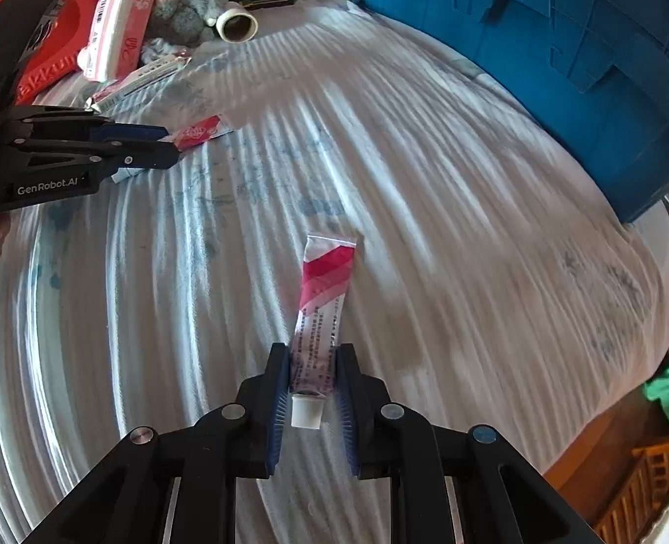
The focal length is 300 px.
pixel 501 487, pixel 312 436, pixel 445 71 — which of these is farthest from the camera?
pixel 445 71

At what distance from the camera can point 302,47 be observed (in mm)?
263

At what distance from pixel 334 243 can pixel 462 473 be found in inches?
4.43

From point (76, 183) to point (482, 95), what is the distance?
1.040 ft

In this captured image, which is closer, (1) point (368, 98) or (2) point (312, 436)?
(2) point (312, 436)

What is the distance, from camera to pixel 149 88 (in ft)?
0.744

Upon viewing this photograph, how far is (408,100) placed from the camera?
0.220 m

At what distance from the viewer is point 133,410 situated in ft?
0.344

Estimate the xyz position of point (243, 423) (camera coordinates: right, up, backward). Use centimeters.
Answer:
(-2.3, -4.0, -7.1)

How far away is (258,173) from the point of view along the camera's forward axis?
0.170m

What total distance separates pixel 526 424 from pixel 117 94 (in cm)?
41.0

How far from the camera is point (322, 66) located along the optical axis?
0.784 ft

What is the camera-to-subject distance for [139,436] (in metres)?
0.059

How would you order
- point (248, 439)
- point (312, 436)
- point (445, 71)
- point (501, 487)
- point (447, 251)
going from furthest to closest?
point (445, 71)
point (447, 251)
point (312, 436)
point (248, 439)
point (501, 487)

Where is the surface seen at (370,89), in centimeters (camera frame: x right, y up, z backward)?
(3.3, 15.4, -22.4)

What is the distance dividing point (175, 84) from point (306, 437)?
305 millimetres

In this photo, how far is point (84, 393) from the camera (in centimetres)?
10.3

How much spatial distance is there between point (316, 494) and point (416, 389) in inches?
2.41

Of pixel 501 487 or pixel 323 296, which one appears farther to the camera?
pixel 323 296

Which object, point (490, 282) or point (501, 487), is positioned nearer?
point (501, 487)

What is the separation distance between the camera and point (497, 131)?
21.1 centimetres

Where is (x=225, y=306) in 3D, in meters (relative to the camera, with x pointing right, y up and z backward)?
(-0.050, -0.016, -0.132)

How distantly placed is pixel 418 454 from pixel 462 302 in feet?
0.307
